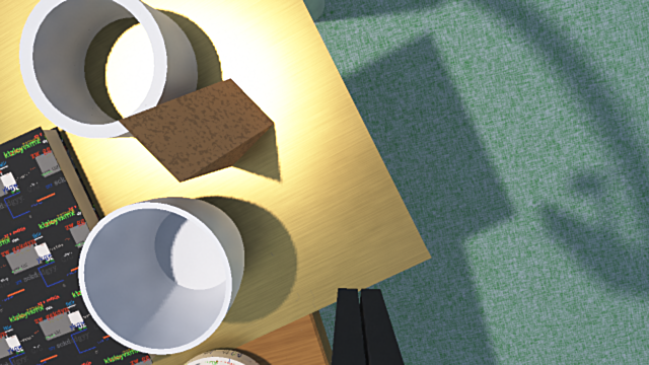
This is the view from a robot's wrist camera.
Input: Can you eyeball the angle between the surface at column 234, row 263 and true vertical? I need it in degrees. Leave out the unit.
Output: 2
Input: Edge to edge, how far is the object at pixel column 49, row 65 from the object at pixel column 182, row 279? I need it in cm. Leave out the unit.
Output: 4
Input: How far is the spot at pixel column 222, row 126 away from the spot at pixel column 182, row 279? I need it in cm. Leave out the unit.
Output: 13
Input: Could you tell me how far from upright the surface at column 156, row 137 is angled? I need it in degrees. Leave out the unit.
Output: 27
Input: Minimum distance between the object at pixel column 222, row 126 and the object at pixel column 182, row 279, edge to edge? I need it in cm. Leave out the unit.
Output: 2
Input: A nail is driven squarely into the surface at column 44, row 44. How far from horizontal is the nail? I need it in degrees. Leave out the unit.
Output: 0
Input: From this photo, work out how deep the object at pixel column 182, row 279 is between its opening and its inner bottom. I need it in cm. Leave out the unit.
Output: 6
